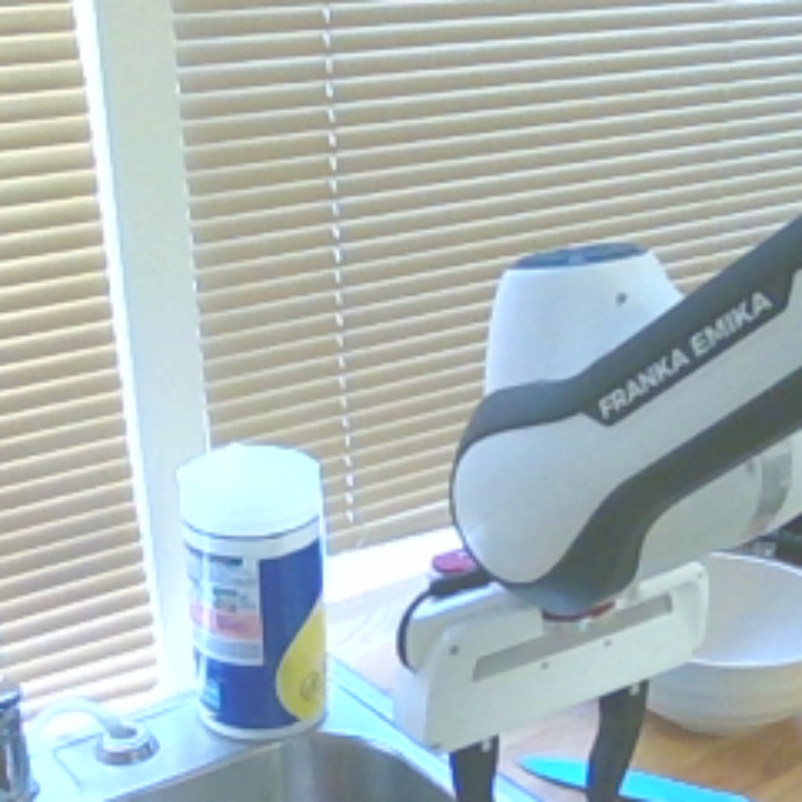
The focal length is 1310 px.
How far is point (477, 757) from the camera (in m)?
0.727
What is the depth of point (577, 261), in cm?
62.7
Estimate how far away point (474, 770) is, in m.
0.735
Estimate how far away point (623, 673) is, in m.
0.750
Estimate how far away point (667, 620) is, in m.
0.752
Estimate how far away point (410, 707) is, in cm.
69.7
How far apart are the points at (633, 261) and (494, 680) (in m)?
0.228
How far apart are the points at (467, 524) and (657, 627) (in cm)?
23.3
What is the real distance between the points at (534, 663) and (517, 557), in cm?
18.0
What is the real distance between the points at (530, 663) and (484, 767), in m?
0.067
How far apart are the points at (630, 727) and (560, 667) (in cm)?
8.8
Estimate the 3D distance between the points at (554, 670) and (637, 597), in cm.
6.3
